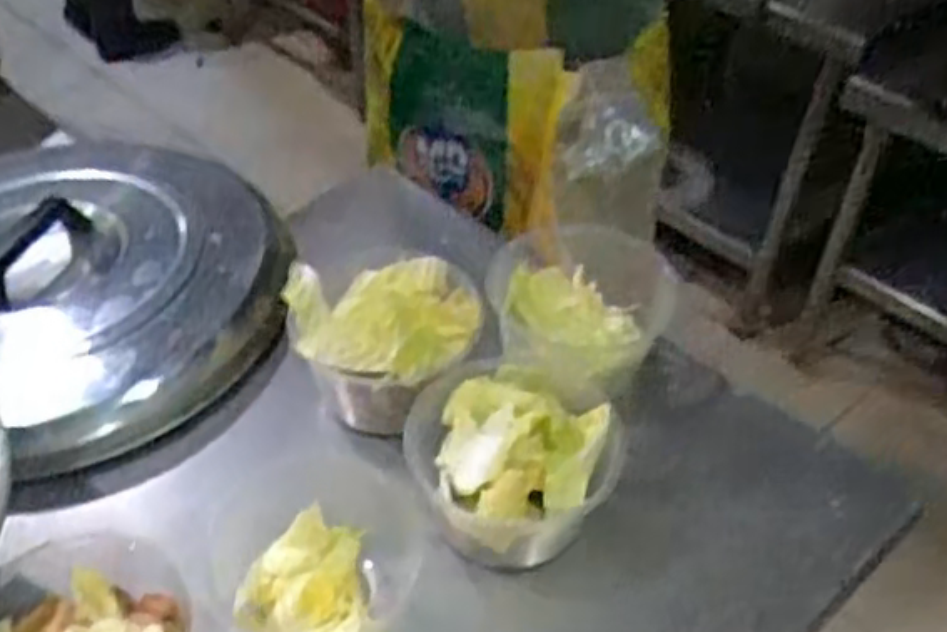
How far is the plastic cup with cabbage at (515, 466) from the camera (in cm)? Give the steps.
Edges: (405, 458), (626, 458)
Actual span ≈ 15.7 cm
Apparent span = 626 − 405 = 221 px
Focal length ≈ 1040 px
Distance from the camera = focal length × actual span ÷ apparent span = 1040 × 15.7 ÷ 221 = 73.9 cm
